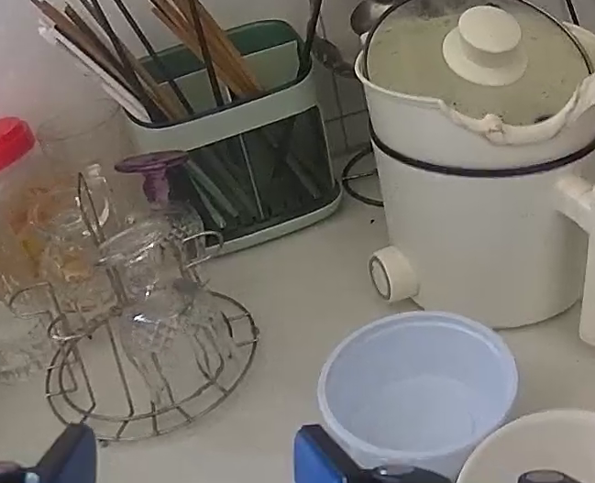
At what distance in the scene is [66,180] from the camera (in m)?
0.537

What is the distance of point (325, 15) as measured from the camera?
612mm

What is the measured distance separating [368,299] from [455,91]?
182 mm

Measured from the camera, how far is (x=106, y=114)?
21.24 inches

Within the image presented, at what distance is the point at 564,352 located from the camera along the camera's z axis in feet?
1.424

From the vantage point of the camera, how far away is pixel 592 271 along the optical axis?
384 mm

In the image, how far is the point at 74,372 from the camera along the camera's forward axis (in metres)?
0.506

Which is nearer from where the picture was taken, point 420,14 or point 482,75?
point 482,75

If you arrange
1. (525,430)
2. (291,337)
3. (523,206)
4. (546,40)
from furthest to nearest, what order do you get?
(291,337)
(546,40)
(523,206)
(525,430)

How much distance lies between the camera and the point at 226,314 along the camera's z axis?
0.535 m

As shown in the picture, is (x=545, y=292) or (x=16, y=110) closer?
(x=545, y=292)

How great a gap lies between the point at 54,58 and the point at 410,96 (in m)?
0.355

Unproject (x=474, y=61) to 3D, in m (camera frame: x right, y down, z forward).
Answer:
(0.116, -0.115, 0.417)

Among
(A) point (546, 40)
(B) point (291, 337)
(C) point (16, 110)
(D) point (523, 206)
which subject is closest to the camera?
(D) point (523, 206)

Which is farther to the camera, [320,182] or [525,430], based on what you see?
[320,182]

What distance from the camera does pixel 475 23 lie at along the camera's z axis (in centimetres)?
41.0

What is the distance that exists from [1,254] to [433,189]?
327 mm

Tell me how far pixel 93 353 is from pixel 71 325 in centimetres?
3.6

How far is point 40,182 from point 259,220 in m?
0.194

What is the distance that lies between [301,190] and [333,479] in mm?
515

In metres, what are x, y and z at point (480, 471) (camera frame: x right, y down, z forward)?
(0.096, 0.115, 0.324)

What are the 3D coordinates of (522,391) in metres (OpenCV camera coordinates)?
(0.147, 0.094, 0.415)

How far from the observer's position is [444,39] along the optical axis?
44.0 centimetres
